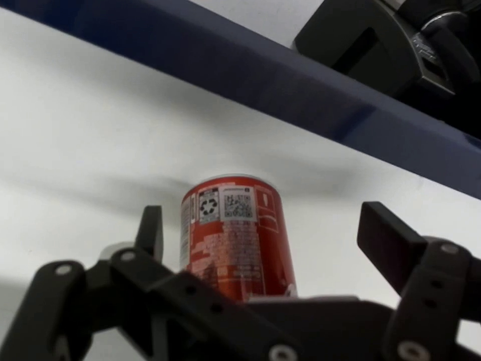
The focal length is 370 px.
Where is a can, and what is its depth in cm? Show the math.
Location: (236, 235)
Endpoints: (180, 245), (286, 232)
Apparent span = sqrt((286 - 180)^2 + (245 - 232)^2) = 107 px
True span ≈ 5.6 cm
Depth = focal length * true span / apparent span = 370 * 5.6 / 107 = 19.4 cm
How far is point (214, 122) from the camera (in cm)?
17.2
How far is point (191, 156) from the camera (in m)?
0.188
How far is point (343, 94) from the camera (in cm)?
21.4
